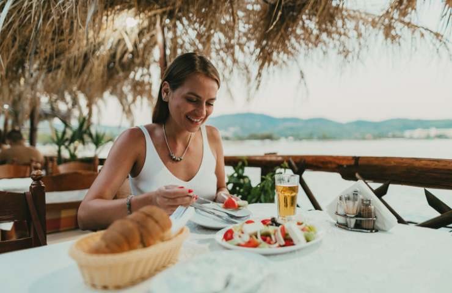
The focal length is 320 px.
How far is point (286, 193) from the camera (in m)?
1.201
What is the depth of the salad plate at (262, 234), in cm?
91.5
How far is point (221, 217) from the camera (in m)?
1.163
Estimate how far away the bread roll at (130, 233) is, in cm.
63.7
